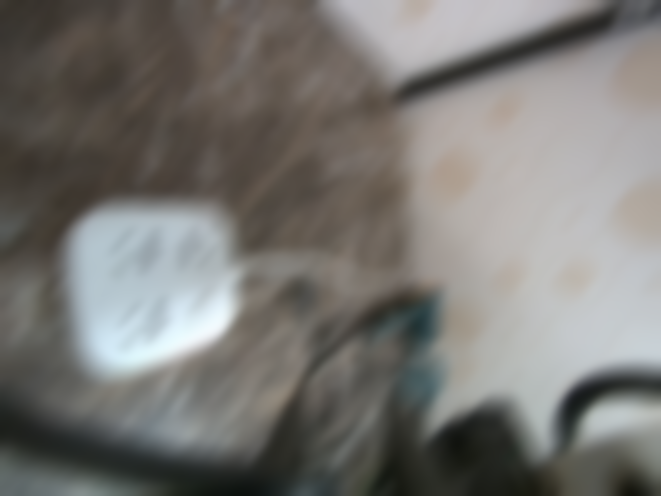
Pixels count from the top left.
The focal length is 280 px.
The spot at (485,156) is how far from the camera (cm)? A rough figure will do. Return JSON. {"result_cm": 61}
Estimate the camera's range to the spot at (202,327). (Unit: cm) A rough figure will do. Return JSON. {"result_cm": 21}
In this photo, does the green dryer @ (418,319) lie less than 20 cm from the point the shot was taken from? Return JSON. {"result": false}
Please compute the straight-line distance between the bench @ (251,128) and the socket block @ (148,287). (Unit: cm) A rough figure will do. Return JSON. {"result_cm": 18}
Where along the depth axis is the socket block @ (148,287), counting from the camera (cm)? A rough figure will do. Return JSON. {"result_cm": 18}
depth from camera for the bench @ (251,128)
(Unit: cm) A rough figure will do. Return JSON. {"result_cm": 29}
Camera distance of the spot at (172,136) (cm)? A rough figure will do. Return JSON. {"result_cm": 23}
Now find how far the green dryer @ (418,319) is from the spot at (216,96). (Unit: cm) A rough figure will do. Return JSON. {"result_cm": 49}
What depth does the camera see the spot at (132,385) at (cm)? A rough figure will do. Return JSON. {"result_cm": 20}
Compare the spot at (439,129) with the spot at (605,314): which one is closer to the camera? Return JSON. {"result": "spot at (605,314)"}
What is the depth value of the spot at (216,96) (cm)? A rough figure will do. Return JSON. {"result_cm": 26}
